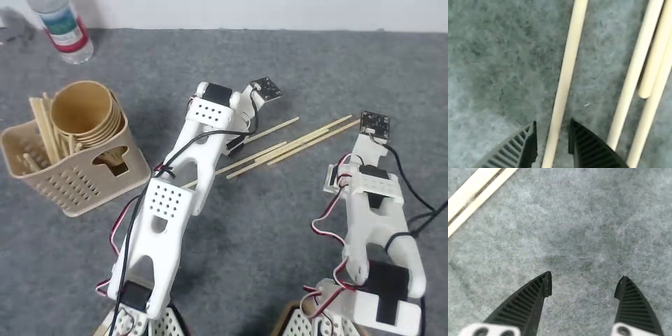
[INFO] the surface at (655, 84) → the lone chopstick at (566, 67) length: 4.4 centimetres.
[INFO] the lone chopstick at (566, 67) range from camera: 10.9 centimetres.
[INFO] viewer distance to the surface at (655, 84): 11.1 centimetres.
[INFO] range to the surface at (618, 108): 11.5 centimetres.
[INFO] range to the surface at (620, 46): 10.8 centimetres.
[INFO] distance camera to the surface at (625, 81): 11.1 centimetres.
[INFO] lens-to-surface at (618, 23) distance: 10.5 centimetres.
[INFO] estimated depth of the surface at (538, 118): 12.0 centimetres.
